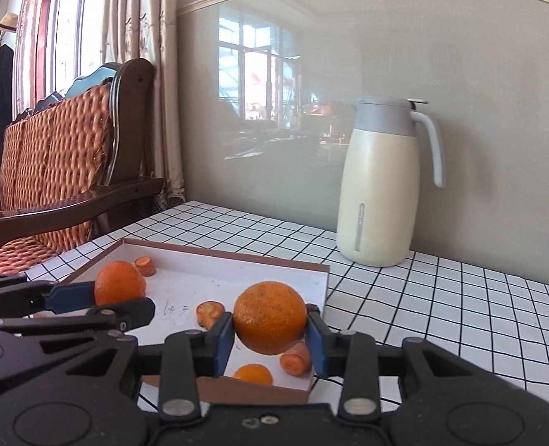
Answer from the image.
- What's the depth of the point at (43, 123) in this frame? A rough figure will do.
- roughly 98 centimetres
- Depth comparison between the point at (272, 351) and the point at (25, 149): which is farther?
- the point at (25, 149)
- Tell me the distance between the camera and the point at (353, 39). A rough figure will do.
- roughly 53 centimetres
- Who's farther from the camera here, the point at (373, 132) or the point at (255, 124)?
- the point at (255, 124)
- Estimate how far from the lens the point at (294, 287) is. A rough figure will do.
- roughly 42 centimetres
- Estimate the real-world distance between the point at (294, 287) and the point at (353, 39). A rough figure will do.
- roughly 49 centimetres
